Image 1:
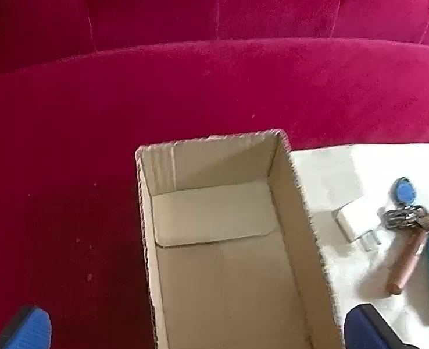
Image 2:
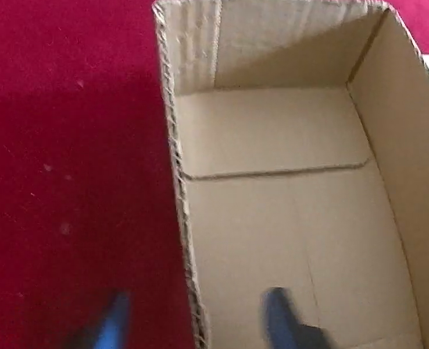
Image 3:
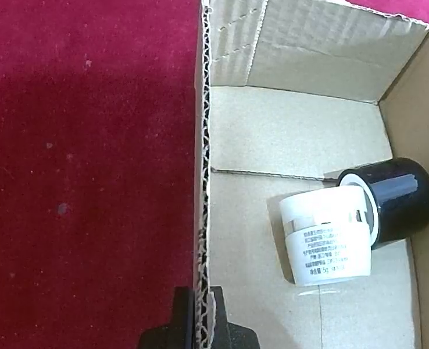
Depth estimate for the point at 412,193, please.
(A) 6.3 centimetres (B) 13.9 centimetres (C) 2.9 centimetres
(B)
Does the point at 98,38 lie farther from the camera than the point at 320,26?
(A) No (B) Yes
(B)
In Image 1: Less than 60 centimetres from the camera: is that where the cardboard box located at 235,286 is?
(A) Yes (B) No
(A)
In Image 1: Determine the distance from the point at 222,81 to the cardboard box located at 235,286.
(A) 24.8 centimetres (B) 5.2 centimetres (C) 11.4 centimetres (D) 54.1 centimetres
(A)
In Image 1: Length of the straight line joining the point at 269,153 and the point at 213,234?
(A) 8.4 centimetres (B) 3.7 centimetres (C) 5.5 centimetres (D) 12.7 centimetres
(A)
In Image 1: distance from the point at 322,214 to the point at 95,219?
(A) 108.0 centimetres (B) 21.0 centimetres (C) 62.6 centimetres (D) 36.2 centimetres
(B)
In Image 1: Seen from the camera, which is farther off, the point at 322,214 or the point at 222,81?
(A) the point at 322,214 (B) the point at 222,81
(B)
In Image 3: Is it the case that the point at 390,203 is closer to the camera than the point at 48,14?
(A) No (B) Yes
(B)
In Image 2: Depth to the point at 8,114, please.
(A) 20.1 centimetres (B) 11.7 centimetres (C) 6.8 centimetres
(A)
